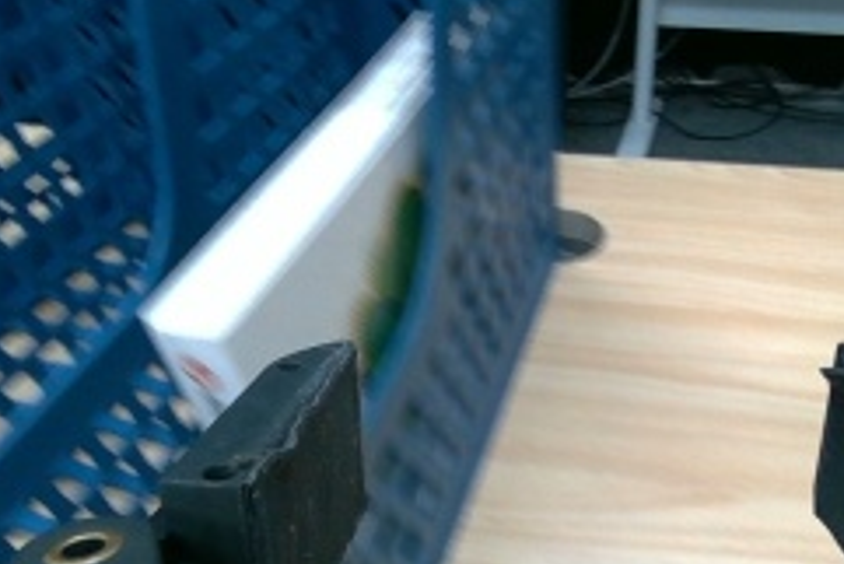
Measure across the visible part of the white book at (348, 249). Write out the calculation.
True size ≈ 4.6 cm
Endpoints: (265, 172), (400, 298)
Apparent size = √((400 − 265)² + (298 − 172)²) = 185 px
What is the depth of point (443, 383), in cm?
22.9
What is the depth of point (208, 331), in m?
0.140
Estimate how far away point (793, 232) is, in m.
0.375
